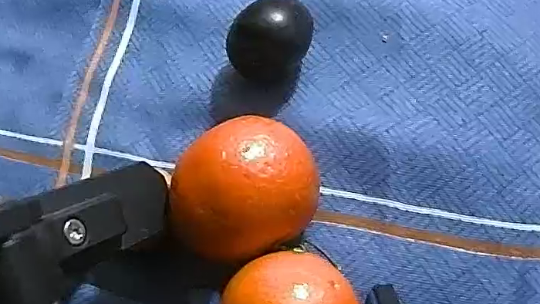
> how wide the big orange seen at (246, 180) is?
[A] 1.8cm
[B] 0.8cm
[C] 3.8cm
[C] 3.8cm
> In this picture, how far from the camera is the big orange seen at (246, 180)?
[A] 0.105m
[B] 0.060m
[A] 0.105m
